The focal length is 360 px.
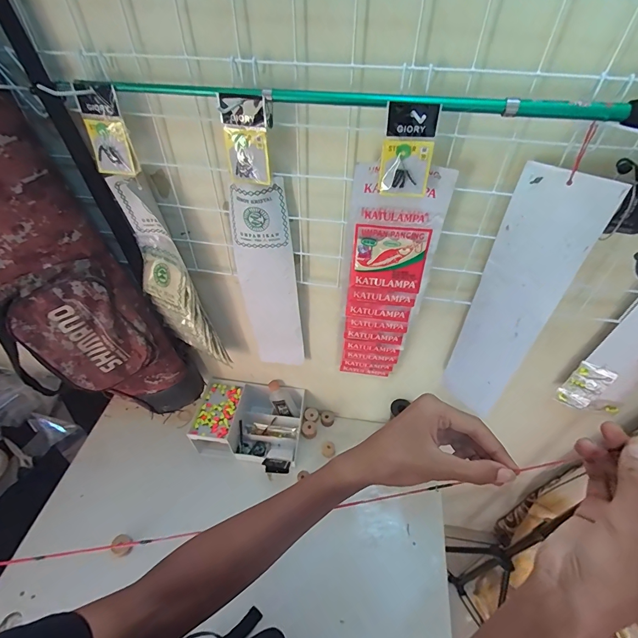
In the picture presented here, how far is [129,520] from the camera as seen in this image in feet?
2.432

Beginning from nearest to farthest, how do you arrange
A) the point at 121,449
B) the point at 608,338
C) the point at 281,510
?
the point at 281,510, the point at 608,338, the point at 121,449

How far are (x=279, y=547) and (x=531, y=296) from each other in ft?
1.367

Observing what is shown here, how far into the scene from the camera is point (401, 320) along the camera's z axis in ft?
1.865

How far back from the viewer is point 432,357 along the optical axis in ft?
2.238

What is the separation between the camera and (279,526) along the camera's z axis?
32.9 cm

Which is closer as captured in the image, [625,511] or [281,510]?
[625,511]

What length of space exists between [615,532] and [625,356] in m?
0.411

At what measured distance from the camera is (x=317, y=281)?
1.916 feet

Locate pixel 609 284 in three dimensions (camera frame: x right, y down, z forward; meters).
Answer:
(0.391, -0.047, 0.484)

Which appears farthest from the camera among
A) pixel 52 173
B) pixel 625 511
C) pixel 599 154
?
pixel 52 173

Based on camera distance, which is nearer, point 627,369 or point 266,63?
point 266,63

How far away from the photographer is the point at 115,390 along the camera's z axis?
69.1cm

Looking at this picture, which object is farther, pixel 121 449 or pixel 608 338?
pixel 121 449

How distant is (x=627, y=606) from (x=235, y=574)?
0.978 feet

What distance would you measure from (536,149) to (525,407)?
0.519 metres

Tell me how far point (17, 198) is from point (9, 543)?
26.43 inches

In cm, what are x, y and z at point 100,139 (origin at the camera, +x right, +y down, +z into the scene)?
(-25.9, -21.3, 42.7)

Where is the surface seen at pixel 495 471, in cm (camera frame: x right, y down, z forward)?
(14.8, 12.8, 30.2)

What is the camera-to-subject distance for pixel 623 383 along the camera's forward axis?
0.570 meters

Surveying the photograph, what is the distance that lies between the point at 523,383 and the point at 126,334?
718 mm

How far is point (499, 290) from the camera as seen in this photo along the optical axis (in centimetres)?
49.4

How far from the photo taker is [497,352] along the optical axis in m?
0.541
